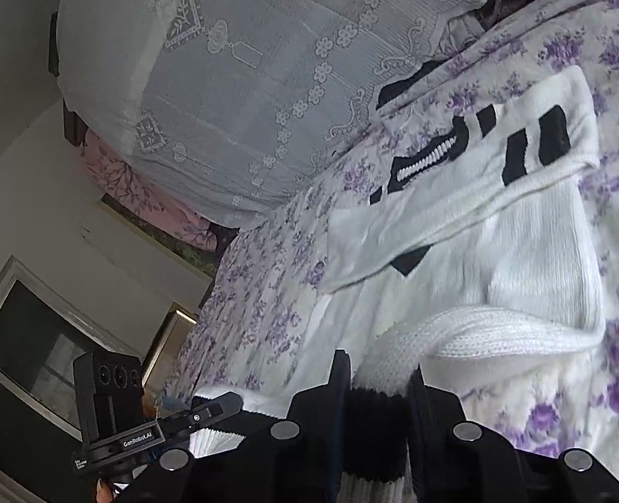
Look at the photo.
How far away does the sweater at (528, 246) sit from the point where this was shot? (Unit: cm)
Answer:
I'd say 21 cm.
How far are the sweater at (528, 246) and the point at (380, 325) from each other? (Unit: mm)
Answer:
Looks like 148 mm.
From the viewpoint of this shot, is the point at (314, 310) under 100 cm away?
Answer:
yes
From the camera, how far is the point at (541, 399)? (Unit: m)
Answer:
Roughly 0.14 m.
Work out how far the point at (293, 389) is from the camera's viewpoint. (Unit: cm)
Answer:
The depth is 39 cm.
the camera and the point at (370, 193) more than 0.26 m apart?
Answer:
yes
